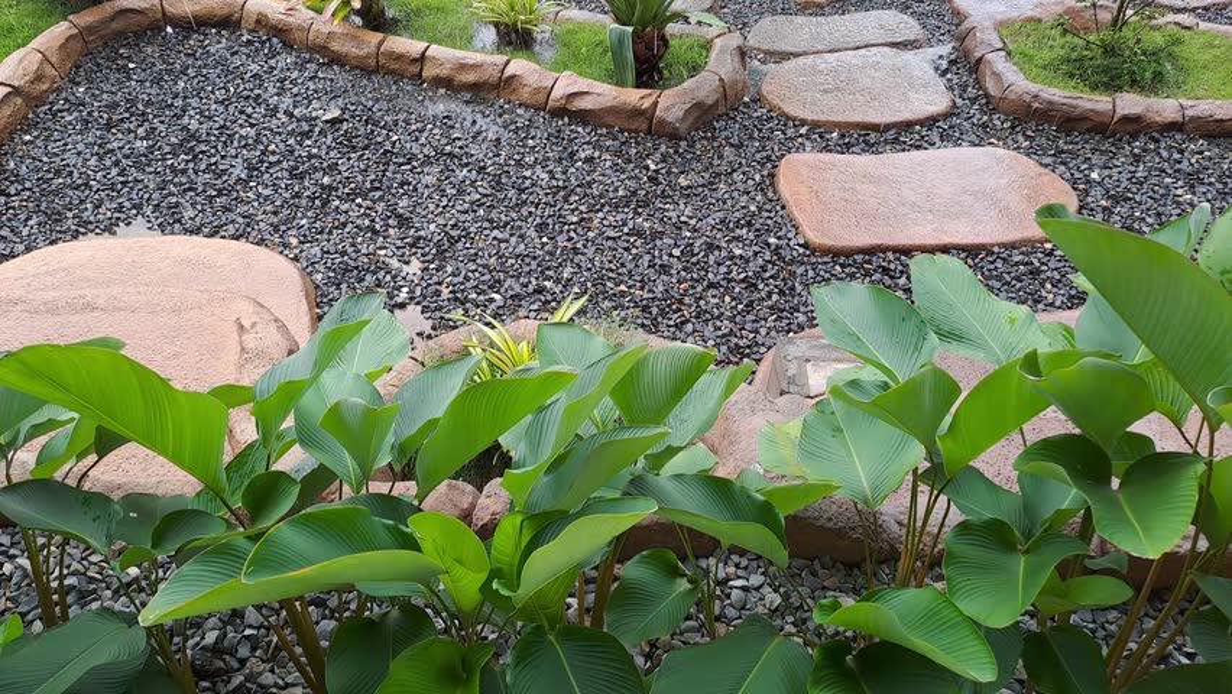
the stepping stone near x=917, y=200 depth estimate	339 cm
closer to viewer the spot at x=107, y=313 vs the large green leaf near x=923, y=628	the large green leaf near x=923, y=628
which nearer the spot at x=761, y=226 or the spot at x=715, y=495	the spot at x=715, y=495
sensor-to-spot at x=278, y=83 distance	396 cm
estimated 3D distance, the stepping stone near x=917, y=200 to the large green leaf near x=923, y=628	196 cm
